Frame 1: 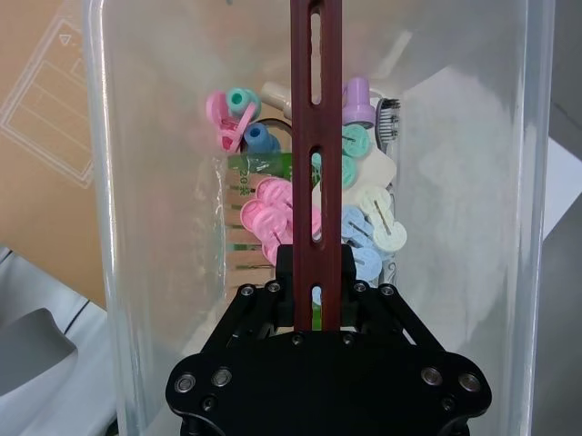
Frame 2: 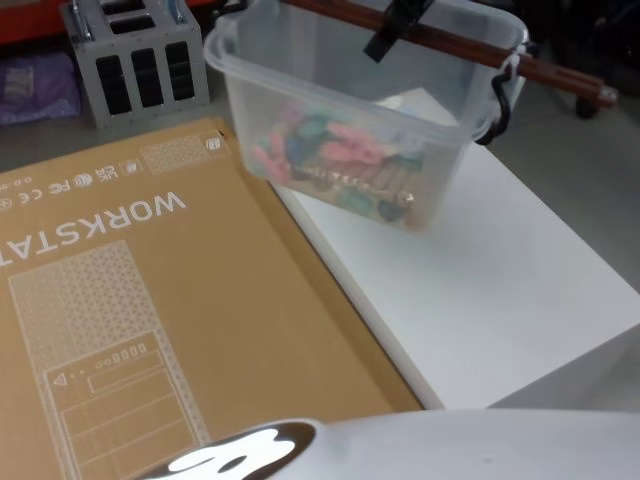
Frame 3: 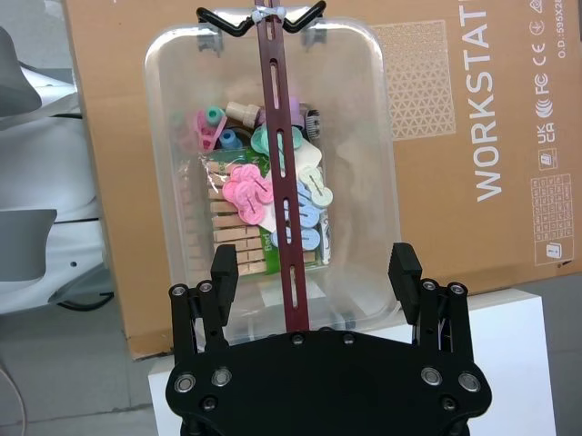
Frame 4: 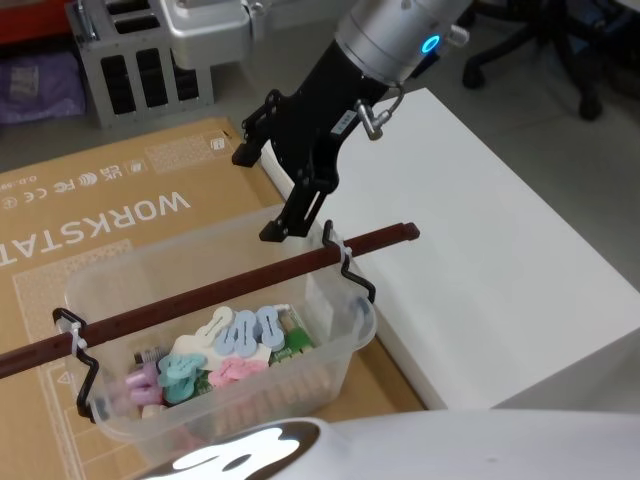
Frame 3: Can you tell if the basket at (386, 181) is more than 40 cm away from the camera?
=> No
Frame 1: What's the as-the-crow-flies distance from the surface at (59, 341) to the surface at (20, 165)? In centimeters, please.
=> 25.2 cm
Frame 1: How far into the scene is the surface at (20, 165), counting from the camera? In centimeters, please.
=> 47.3 cm
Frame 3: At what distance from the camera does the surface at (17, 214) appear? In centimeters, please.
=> 36.0 cm
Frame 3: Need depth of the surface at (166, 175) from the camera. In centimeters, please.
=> 27.0 cm
